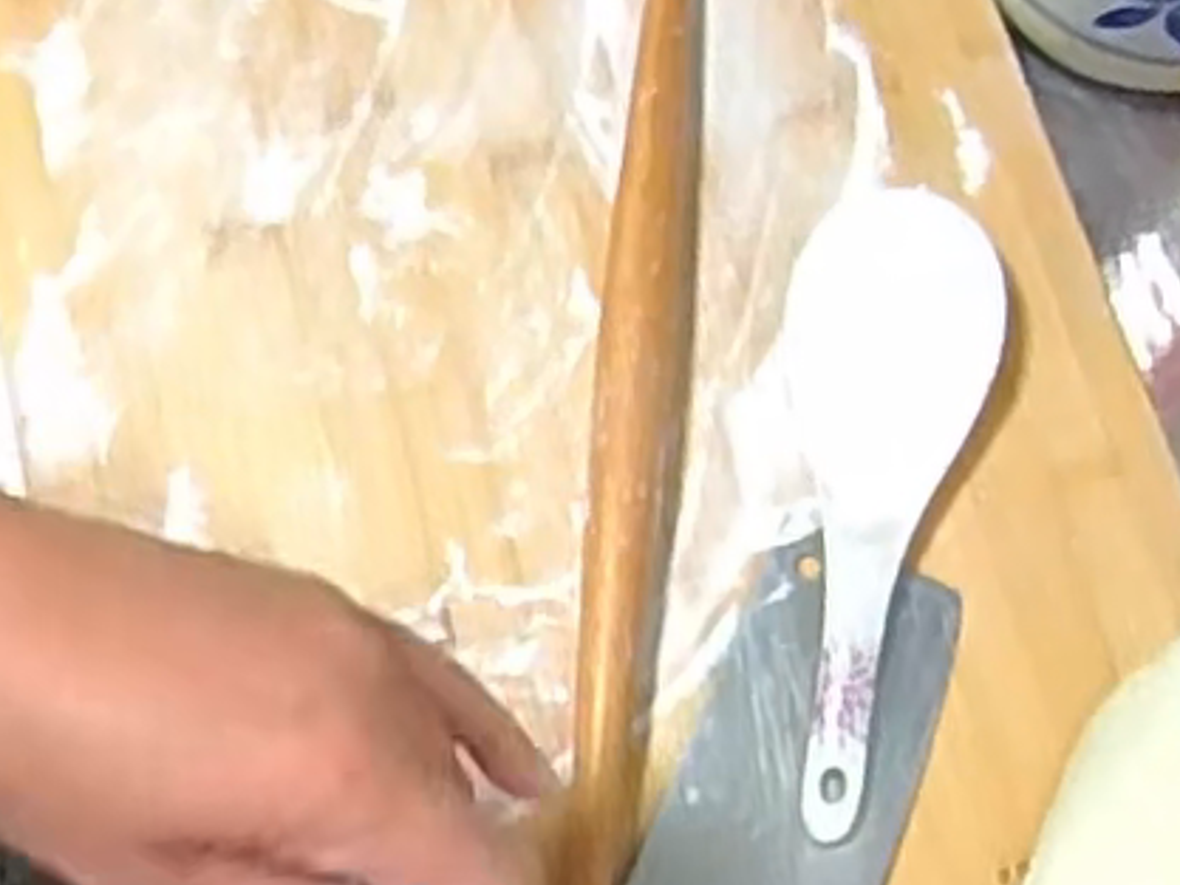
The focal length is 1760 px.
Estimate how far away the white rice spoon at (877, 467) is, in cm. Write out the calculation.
Edges: (989, 235), (803, 826)
Real size across the line of sight ≈ 19.2 cm
Size in the image = √((989 − 803)² + (826 − 235)²) = 620 px
Distance from the camera = focal length × real size ÷ size in the image = 1760 × 19.2 ÷ 620 = 54.5 cm
